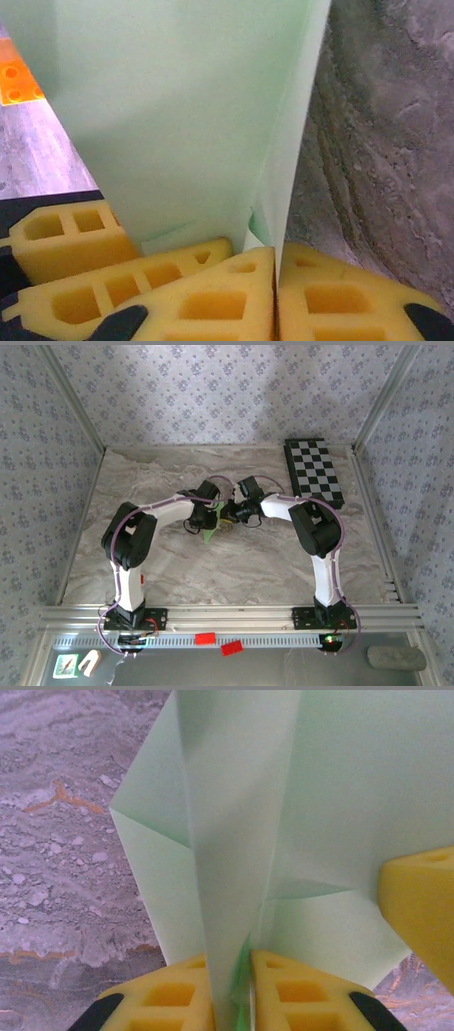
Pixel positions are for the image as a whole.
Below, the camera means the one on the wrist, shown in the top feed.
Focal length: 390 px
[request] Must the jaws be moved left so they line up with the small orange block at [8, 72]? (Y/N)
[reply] Y.
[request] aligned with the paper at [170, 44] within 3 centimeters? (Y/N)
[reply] N.
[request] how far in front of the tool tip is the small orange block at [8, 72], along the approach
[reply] 184 millimeters.
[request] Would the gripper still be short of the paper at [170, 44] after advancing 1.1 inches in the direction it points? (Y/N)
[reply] N.
